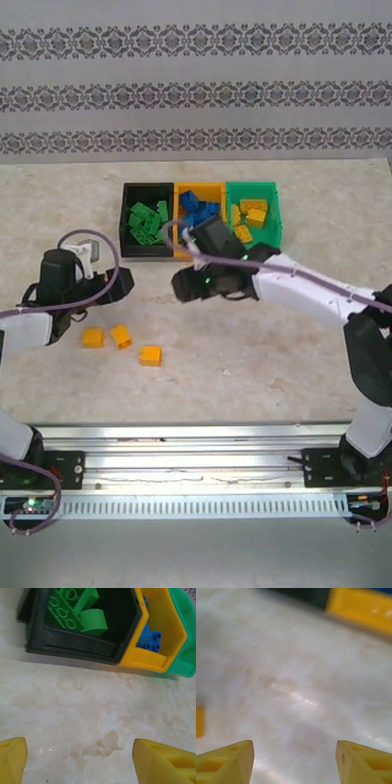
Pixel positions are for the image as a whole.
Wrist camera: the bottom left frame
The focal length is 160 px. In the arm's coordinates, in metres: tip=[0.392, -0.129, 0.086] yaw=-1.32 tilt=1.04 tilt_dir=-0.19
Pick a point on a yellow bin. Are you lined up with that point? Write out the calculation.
Yellow bin: pixel (142, 659)
Spot straight below the gripper: (34, 751)
Offset right in the picture ≈ 0.130 m
Offset up in the picture ≈ 0.128 m
Picture right, in the arm's axes = (cos(yaw), sin(yaw)) = (cos(-1.32), sin(-1.32)) = (0.248, -0.969)
Picture up, in the arm's axes = (-sin(yaw), cos(yaw)) = (0.969, 0.248)
Move = offset right × picture right + offset up × picture up = 0.130 × (0.248, -0.969) + 0.128 × (0.969, 0.248) = (0.156, -0.094) m
Goal = tip + move = (0.392, -0.129) + (0.156, -0.094) = (0.548, -0.223) m
Length of the move = √(0.156² + (-0.094)²) = 0.182 m
Lined up (within 0.02 m)? 0.182 ≥ 0.02, so no
